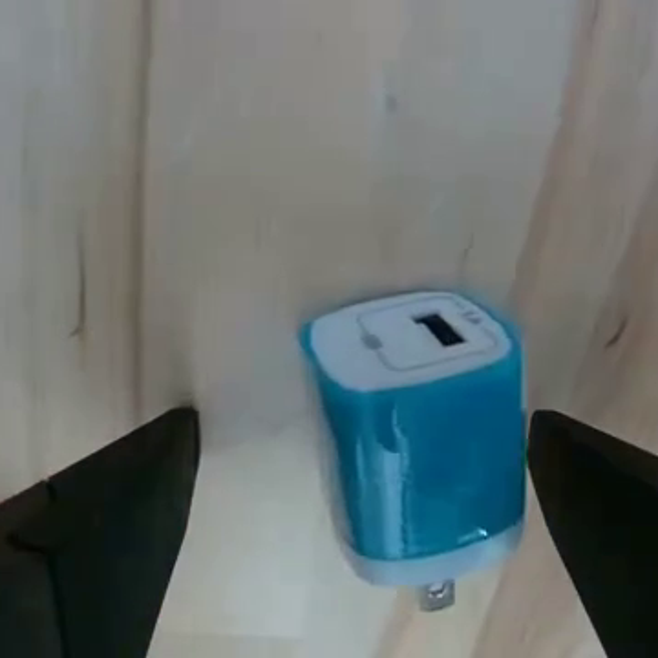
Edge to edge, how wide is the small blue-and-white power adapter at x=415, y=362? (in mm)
29 mm

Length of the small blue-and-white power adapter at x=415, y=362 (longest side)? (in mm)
44 mm

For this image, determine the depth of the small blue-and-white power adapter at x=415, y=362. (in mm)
83 mm

